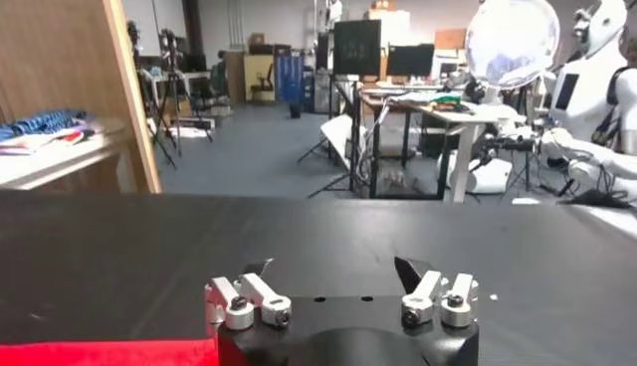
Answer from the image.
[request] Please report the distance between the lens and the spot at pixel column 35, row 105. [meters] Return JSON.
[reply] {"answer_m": 1.307}
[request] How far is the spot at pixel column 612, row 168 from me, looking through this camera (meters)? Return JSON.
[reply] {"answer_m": 1.289}
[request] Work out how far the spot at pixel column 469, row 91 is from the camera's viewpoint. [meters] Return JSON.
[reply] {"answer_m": 2.563}
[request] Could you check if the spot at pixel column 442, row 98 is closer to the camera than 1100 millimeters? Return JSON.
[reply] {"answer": false}
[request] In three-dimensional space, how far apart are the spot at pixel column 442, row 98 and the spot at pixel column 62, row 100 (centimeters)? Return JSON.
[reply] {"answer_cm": 170.3}
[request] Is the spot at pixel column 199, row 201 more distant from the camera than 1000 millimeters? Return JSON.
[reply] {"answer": false}
